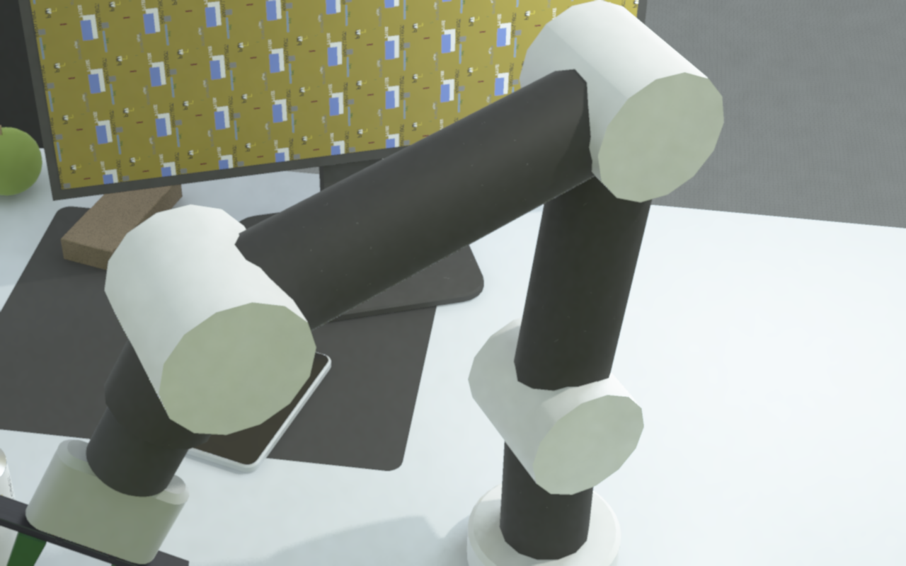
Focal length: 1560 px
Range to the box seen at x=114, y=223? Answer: 1.50 m.
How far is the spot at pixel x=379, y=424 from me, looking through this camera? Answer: 1.32 m.
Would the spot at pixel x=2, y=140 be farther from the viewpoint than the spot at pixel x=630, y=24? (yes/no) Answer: Yes.
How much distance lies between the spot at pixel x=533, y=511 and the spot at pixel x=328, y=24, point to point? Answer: 0.46 m.
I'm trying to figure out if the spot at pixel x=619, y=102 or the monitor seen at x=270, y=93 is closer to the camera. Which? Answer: The spot at pixel x=619, y=102.
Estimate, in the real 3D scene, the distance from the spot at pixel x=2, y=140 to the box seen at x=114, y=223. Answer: 0.15 m.
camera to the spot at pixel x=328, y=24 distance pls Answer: 1.33 m.
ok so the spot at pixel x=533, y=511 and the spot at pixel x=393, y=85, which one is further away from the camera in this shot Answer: The spot at pixel x=393, y=85.
